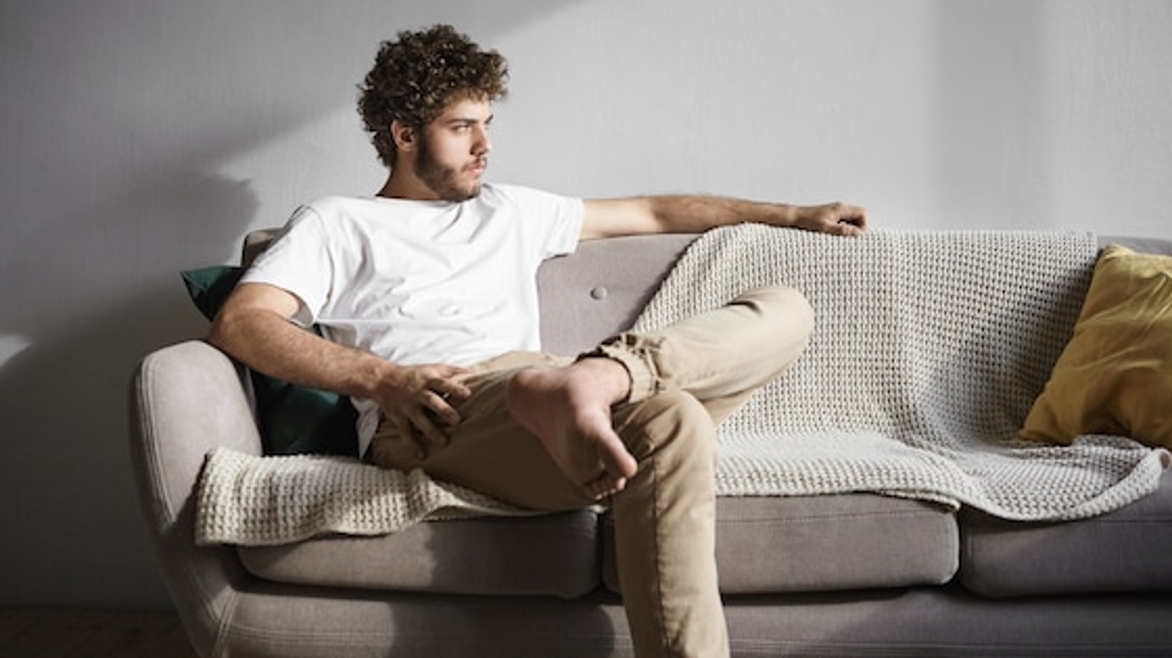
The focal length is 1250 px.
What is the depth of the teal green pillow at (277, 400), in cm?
210.5
